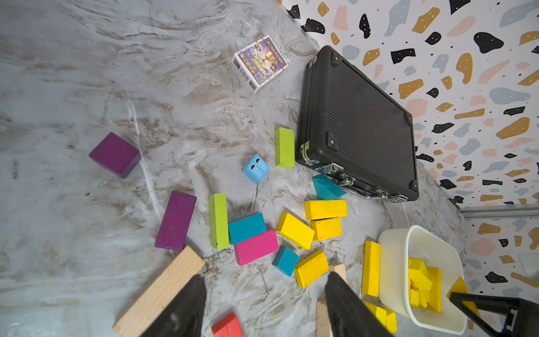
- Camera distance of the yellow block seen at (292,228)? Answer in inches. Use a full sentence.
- The yellow block seen at (292,228) has a depth from the camera of 11.4 inches.
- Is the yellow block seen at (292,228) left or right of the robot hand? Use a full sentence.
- With the gripper as reference, the yellow block seen at (292,228) sits to the right.
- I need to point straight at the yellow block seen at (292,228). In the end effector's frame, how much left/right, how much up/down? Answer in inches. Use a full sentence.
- The in-plane displacement from the gripper axis to the yellow block seen at (292,228) amounts to 1.6 inches right and 4.4 inches down.
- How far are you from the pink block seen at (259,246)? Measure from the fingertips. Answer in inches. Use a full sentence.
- Right now, the pink block seen at (259,246) is 6.6 inches from the gripper tips.
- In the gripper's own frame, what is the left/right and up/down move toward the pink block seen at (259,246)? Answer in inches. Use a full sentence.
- To center the pink block seen at (259,246) on the tool axis, the gripper moves 0.4 inches left and 4.3 inches down.
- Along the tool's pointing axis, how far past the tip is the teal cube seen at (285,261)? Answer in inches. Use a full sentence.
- Measured along the approach axis, the fingertips are short of the teal cube seen at (285,261) by 5.0 inches.
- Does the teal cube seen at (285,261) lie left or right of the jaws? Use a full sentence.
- Aligning the TCP with the teal cube seen at (285,261) requires a shift to the right.
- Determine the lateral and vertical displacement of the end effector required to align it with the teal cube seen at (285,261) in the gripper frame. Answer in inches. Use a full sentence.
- To center the teal cube seen at (285,261) on the tool axis, the gripper moves 1.1 inches right and 5.5 inches down.
